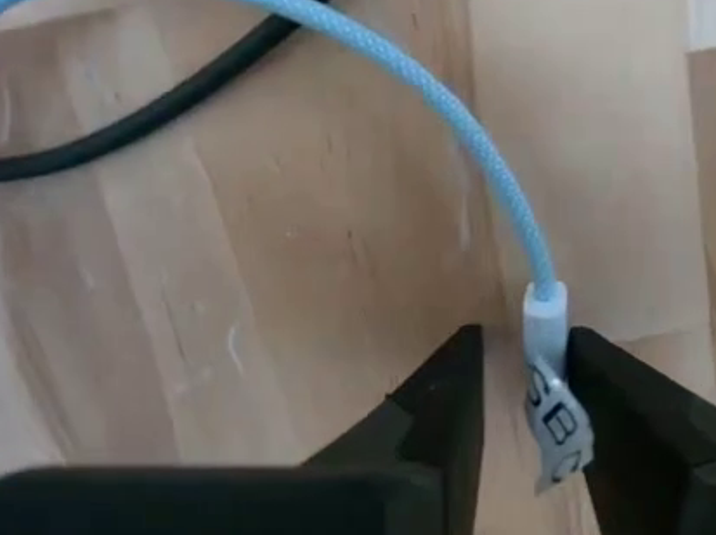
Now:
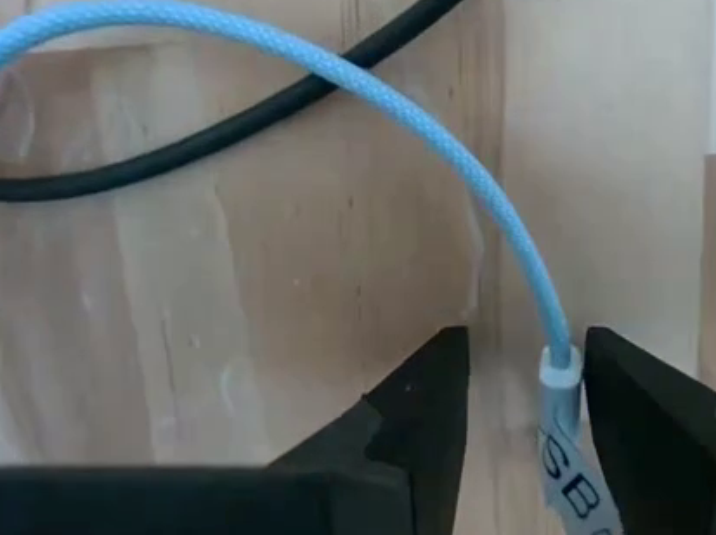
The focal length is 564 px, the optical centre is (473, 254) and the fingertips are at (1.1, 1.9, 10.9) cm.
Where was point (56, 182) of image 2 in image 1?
[39, 158]
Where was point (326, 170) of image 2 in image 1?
[302, 116]
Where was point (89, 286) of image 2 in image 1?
[86, 259]
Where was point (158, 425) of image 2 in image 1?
[173, 392]
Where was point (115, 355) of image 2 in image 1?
[122, 327]
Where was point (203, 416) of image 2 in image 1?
[216, 381]
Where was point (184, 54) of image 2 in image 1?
[145, 16]
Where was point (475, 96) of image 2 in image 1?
[439, 18]
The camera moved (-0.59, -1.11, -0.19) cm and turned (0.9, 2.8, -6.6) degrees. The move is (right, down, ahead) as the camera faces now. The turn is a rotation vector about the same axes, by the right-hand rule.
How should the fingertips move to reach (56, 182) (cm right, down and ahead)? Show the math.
Match in image 1: (39, 158)
Lens distortion: small
With the camera's turn undone = (39, 158) rotated by (-0.9, -2.8, 6.6) degrees = (9, 111)
Disparity in y = 111 − 182 = -71 px
Pixels from centre = 111 − 254 = -143 px
Depth = (focal length × move down − pixels from centre × move ahead) / disparity = (564 × (-1.11) − (-143) × (-0.19)) / (-71) = (-626.04 − 27.17) / (-71) = -653.21 / (-71) = 9.2 cm
Right of the camera = (x − centre x) × depth / focal length = (56 − 473) × 9.2 / 564 = -6.8 cm
Down from the camera = (y − centre y) × depth / focal length = (182 − 254) × 9.2 / 564 = -1.2 cm
From the fingertips = (right, down, depth) − fingertips = (-6.8, -1.2, 9.2) − (1.1, 1.9, 10.9) = (-7.9, -3.1, -1.7) cm
Is that point where the fingertips would close? no
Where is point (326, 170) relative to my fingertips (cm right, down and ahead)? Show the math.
Match in image 1: (302, 116)
Lens distortion: small
With the camera's turn undone = (302, 116) rotated by (-0.9, -2.8, 6.6) degrees = (289, 103)
Disparity in y = 103 − 170 = -67 px
Pixels from centre = 103 − 254 = -151 px
Depth = (focal length × move down − pixels from centre × move ahead) / disparity = (564 × (-1.11) − (-151) × (-0.19)) / (-67) = (-626.04 − 28.69) / (-67) = -654.73 / (-67) = 9.8 cm
Right of the camera = (x − centre x) × depth / focal length = (326 − 473) × 9.8 / 564 = -2.6 cm
Down from the camera = (y − centre y) × depth / focal length = (170 − 254) × 9.8 / 564 = -1.5 cm
From the fingertips = (right, down, depth) − fingertips = (-2.6, -1.5, 9.8) − (1.1, 1.9, 10.9) = (-3.7, -3.4, -1.1) cm
Is that point where the fingertips would close? no
